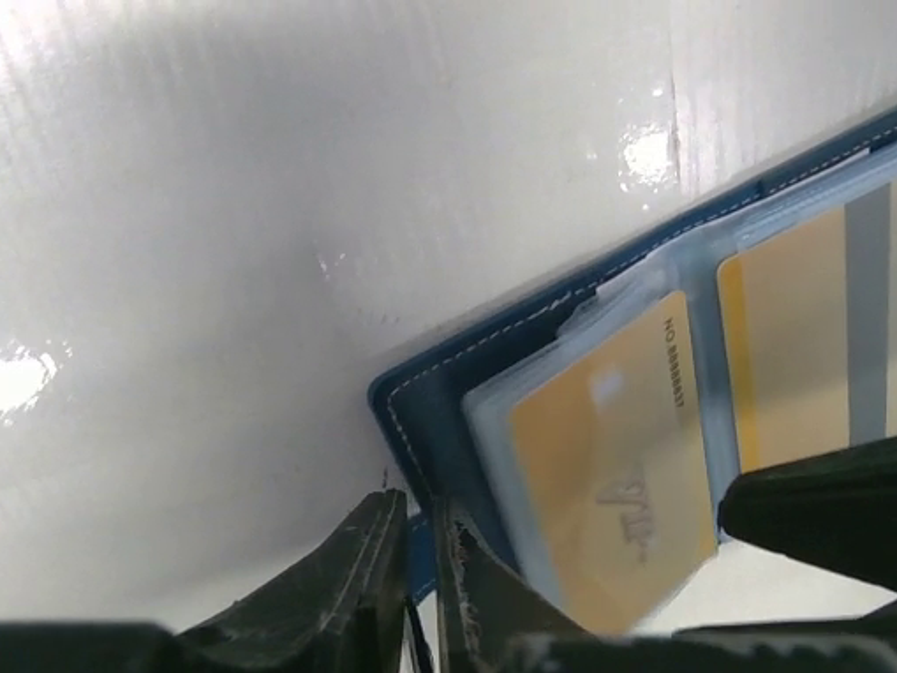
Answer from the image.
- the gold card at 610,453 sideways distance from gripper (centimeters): right by 4.4
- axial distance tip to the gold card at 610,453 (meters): 0.015
